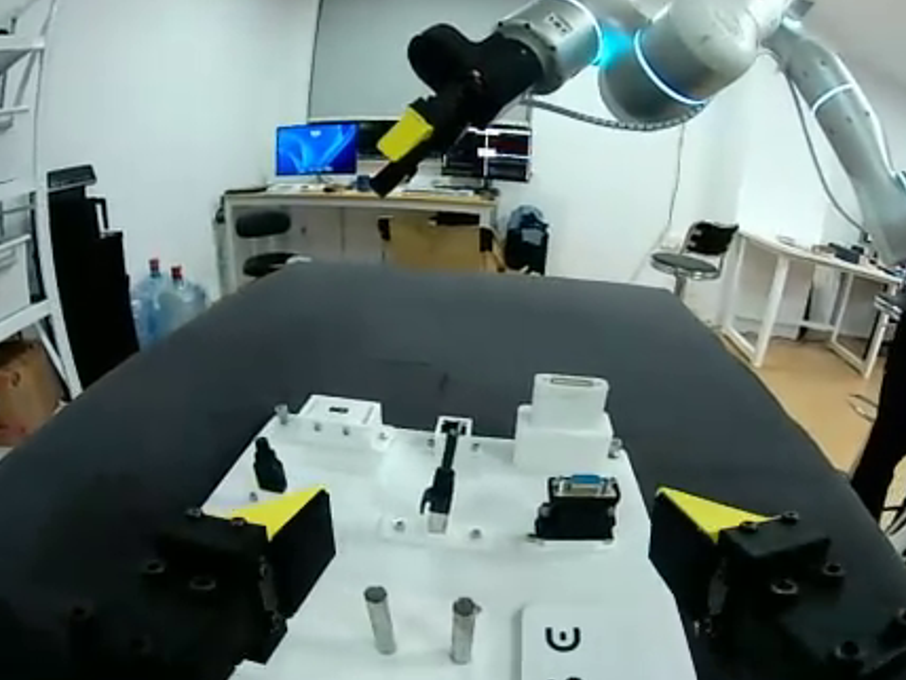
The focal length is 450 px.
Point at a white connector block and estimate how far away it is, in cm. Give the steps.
Pixel: (564, 429)
Edges: (518, 424), (611, 424)
Span in pixels = 611 - 518 = 93 px
Physical span ~ 6.0 cm
Distance = focal length * physical span / span in pixels = 450 * 6.0 / 93 = 29.0 cm
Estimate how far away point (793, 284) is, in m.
2.494
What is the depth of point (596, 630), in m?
0.159
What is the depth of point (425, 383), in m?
0.379
